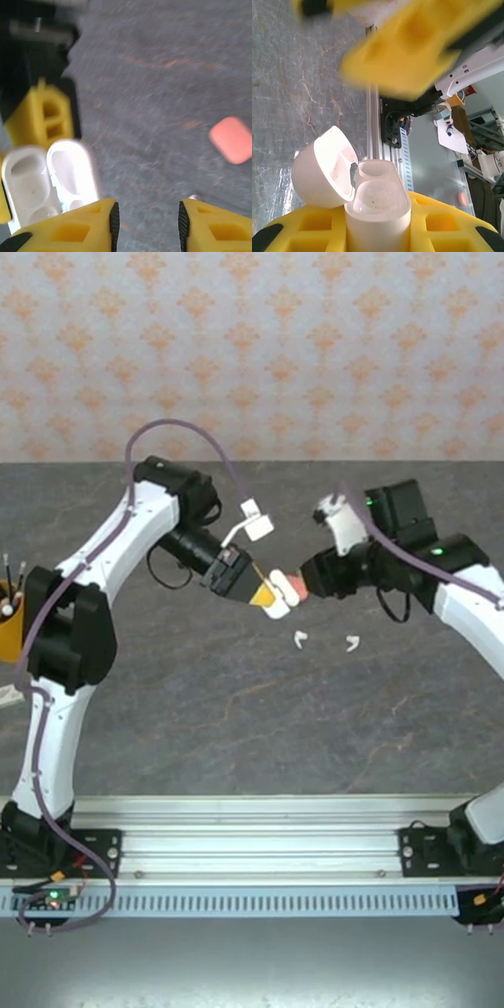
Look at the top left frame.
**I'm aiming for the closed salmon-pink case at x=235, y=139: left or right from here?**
right

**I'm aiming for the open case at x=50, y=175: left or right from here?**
left

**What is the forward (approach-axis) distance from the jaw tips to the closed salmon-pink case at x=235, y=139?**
7.0 inches

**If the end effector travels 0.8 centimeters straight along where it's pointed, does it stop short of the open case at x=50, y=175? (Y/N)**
Y

